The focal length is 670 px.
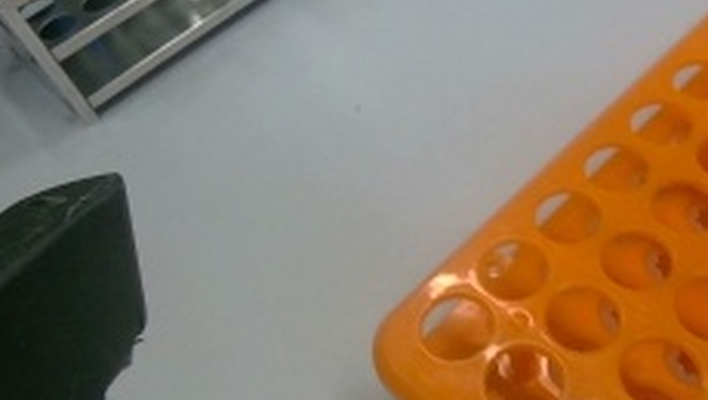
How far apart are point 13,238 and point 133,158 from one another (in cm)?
25.4

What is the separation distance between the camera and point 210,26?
1.173 feet

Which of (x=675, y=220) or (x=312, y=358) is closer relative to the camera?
(x=675, y=220)

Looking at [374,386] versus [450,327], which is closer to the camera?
[450,327]

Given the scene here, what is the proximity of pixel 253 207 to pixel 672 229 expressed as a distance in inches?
6.58

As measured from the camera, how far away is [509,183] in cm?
25.5

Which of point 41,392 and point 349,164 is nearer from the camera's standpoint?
point 41,392

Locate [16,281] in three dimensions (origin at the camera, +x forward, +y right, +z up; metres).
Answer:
(0.068, -0.032, -0.008)

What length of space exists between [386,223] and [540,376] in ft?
0.36

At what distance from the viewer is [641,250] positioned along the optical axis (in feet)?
0.56

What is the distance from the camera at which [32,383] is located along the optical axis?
0.07 meters

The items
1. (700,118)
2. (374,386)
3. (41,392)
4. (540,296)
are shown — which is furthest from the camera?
(374,386)

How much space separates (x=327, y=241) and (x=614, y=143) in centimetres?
11.5

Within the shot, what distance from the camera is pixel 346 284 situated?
0.805 feet

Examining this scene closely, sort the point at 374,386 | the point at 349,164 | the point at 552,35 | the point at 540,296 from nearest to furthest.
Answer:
the point at 540,296 → the point at 374,386 → the point at 349,164 → the point at 552,35

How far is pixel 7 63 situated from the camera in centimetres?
39.6

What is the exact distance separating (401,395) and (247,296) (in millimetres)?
101

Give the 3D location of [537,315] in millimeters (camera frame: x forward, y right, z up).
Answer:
(165, 46, -29)

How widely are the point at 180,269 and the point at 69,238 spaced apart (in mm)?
198

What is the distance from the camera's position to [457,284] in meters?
0.18

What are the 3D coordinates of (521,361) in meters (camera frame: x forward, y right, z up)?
(0.162, 0.042, -0.040)

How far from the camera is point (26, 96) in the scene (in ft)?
1.22

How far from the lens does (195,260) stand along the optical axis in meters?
0.27
